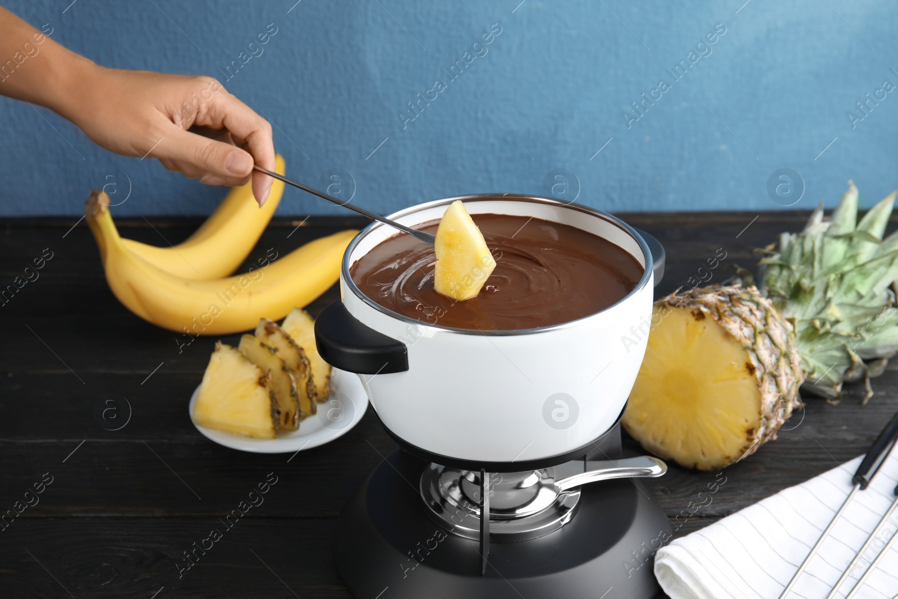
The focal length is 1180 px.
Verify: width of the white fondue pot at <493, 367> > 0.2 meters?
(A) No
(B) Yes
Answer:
A
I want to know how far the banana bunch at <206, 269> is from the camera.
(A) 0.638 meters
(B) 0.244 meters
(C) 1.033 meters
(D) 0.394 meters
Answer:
C
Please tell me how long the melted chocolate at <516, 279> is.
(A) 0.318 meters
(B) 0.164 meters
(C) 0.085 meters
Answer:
B
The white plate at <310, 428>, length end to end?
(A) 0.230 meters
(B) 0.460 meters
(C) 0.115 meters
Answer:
C
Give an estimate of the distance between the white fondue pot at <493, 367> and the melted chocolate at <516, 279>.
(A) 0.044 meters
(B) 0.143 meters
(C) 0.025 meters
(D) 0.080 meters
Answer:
D
